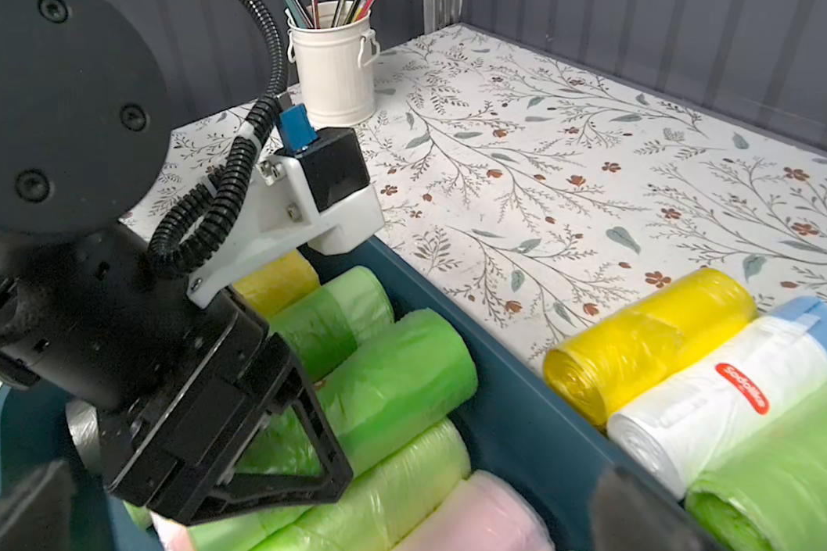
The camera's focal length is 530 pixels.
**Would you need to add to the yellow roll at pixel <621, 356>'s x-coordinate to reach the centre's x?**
No

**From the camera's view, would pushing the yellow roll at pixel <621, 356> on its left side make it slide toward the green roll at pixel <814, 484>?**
Yes

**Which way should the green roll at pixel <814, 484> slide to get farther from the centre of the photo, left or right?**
Right

